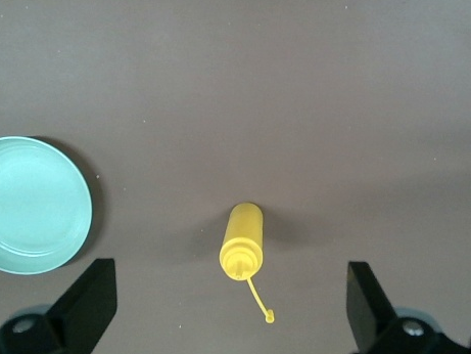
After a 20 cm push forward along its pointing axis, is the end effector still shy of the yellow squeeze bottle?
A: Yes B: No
A

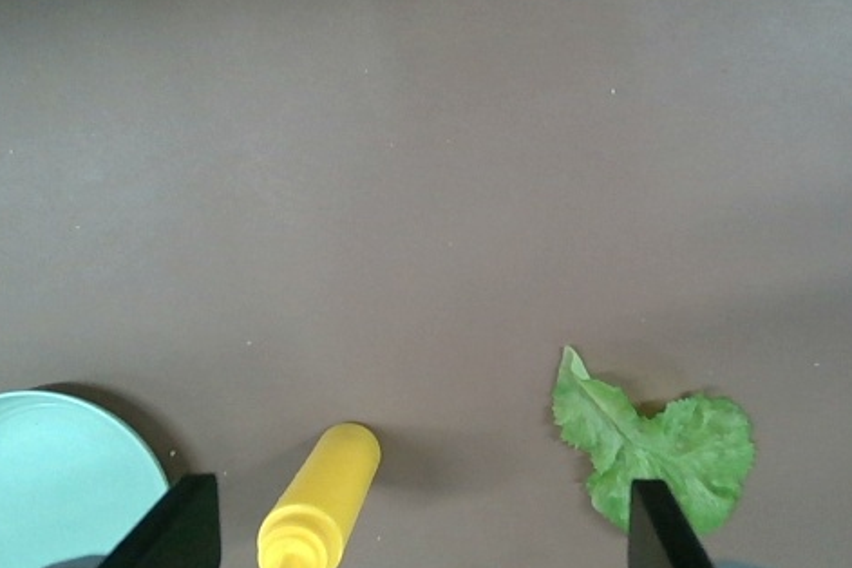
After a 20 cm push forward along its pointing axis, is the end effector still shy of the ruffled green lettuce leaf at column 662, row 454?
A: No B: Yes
B

